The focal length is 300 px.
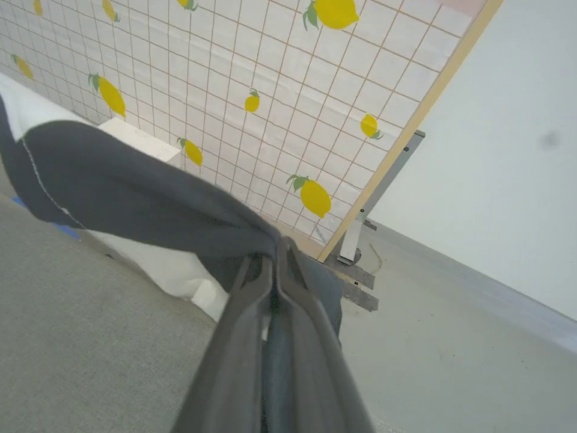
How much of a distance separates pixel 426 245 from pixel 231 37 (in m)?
0.753

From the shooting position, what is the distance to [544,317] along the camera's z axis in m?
0.925

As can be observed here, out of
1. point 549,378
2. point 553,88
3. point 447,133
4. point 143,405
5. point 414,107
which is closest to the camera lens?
point 143,405

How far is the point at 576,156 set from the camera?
0.629 m

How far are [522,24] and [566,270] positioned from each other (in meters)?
0.620

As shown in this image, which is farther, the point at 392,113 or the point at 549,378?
the point at 549,378

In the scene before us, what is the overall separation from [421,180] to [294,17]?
499 mm

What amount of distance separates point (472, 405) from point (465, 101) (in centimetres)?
68.6

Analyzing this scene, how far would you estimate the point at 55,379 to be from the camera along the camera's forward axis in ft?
0.715

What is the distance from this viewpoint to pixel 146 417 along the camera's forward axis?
225mm

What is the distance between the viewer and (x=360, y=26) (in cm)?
46.7

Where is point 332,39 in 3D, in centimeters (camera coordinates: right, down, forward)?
(7.2, -29.1, 49.1)

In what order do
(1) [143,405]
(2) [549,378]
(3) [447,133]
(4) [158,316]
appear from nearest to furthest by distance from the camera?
(1) [143,405] → (4) [158,316] → (3) [447,133] → (2) [549,378]

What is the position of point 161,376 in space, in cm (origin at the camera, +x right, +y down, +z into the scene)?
(-11.0, 14.0, 24.9)

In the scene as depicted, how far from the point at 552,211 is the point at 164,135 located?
957 mm

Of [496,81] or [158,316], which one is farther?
[496,81]

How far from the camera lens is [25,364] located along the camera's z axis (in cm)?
21.7

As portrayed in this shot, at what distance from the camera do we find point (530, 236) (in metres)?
0.772

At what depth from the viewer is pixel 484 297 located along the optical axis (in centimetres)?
94.4

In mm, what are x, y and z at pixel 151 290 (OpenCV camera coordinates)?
(-151, 83, 317)

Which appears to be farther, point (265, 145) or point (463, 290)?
point (463, 290)

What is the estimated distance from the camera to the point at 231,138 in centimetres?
68.8

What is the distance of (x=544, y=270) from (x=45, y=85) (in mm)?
1504
